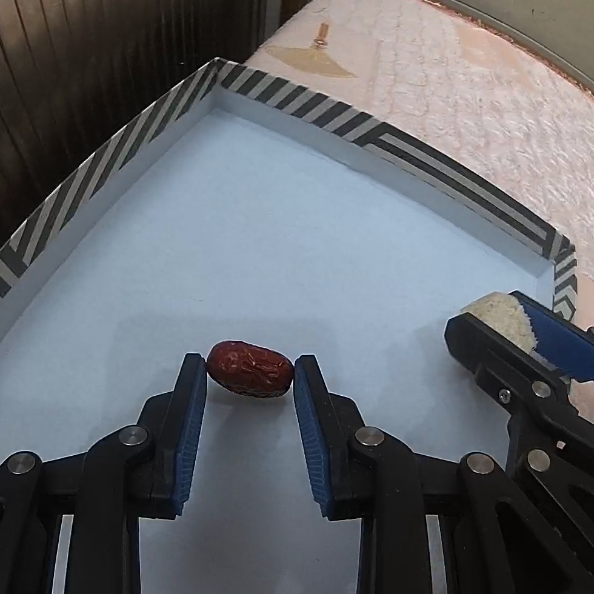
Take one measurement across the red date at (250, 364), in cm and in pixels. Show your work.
Real size ≈ 1.7 cm
Opposite edges: (242, 395), (256, 345)
Size in pixels = √((256 - 242)² + (395 - 345)²) = 52 px
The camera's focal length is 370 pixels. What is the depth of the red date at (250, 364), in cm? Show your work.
Distance from the camera = focal length × real size / size in pixels = 370 × 1.7 / 52 = 12.1 cm
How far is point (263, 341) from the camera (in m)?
0.147
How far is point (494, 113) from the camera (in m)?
0.248
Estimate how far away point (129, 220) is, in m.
0.170
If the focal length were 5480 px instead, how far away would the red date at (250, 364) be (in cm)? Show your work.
Distance from the camera = focal length × real size / size in pixels = 5480 × 1.7 / 52 = 179.2 cm
